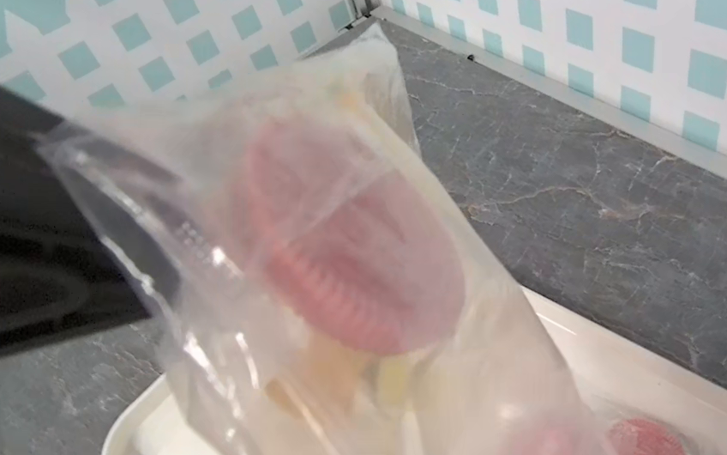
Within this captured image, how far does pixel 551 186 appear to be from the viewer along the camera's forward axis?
1.395 ft

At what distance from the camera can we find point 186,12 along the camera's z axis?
2.219 feet

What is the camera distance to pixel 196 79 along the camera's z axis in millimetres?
716

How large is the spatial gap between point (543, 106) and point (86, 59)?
482mm

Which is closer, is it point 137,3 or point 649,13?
point 649,13

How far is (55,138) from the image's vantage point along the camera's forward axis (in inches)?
3.08

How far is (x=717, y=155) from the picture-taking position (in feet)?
1.387

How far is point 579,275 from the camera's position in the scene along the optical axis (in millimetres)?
365

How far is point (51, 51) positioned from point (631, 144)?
0.575m

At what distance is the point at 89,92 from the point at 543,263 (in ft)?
1.740

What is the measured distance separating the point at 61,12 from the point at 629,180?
57.0 cm

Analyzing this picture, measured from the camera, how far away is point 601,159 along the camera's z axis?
426 mm

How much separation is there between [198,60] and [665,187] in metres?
0.540

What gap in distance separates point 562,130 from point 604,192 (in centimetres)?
7.8

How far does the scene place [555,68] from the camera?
53.5cm

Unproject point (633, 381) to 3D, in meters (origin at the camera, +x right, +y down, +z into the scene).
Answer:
(0.149, 0.078, 0.302)

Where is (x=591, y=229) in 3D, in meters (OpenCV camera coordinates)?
(0.161, 0.001, 0.387)

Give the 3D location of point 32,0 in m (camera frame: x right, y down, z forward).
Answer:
(-0.321, -0.209, 0.603)

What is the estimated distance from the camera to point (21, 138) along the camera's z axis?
0.076m
